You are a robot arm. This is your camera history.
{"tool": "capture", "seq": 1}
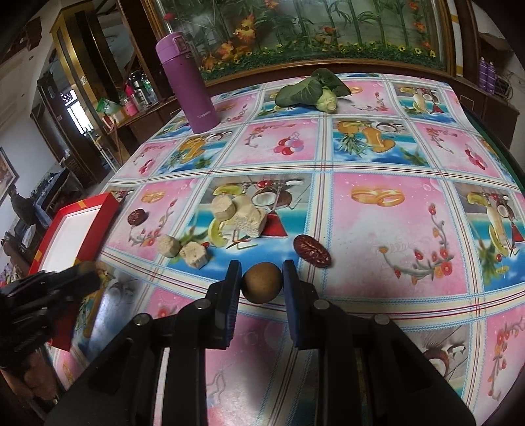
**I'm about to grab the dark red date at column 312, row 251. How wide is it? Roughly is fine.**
About 17 mm

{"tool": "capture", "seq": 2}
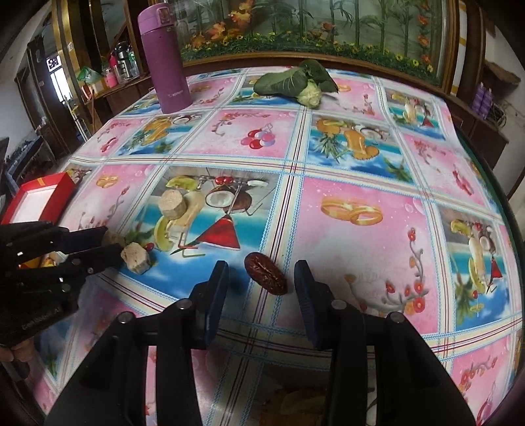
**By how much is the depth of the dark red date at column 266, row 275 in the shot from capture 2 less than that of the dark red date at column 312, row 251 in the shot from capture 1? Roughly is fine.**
24 mm

